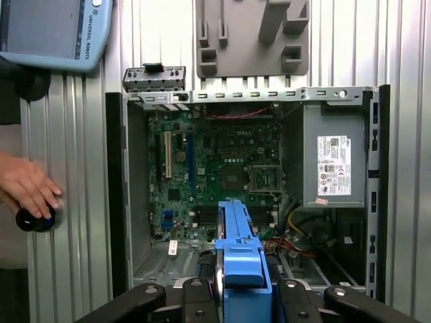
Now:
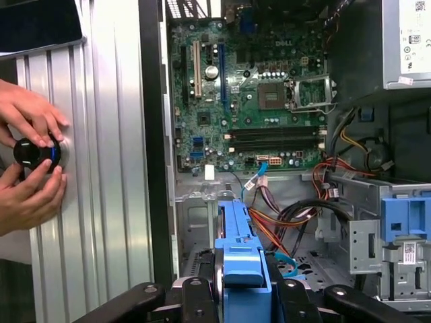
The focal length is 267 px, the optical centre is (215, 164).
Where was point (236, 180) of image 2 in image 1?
[200, 247]
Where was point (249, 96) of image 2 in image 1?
[213, 178]
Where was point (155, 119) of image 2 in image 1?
[118, 226]
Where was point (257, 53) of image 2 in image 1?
[221, 141]
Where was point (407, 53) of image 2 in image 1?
[323, 179]
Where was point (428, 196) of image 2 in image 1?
hidden
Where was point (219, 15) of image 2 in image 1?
[188, 109]
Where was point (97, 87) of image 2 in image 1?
[87, 161]
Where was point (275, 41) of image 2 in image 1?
[236, 131]
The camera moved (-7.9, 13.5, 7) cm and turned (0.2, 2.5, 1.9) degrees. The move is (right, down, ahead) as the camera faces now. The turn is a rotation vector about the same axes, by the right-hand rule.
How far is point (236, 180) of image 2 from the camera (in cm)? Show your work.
Same point in image 1: (200, 247)
Lens distortion: small
Without the rotation = (200, 247) rotated by (-0.2, -2.5, -1.9) degrees = (191, 249)
Parallax in y = 249 − 180 = 69 px
Pixels from centre = 249 − 164 = 85 px
Depth = (focal length × move down − pixels from centre × move ahead) ÷ parallax = (267 × 13.5 − 85 × 7) ÷ 69 = (3604.5 − 595) ÷ 69 = 3009.5 ÷ 69 = 43.6 cm
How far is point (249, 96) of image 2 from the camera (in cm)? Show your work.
Same point in image 1: (213, 178)
Lens distortion: small
Without the rotation = (213, 178) rotated by (-0.2, -2.5, -1.9) degrees = (202, 179)
Parallax in y = 179 − 96 = 83 px
Pixels from centre = 179 − 164 = 15 px
Depth = (focal length × move down − pixels from centre × move ahead) ÷ parallax = (267 × 13.5 − 15 × 7) ÷ 83 = (3604.5 − 105) ÷ 83 = 3499.5 ÷ 83 = 42.2 cm
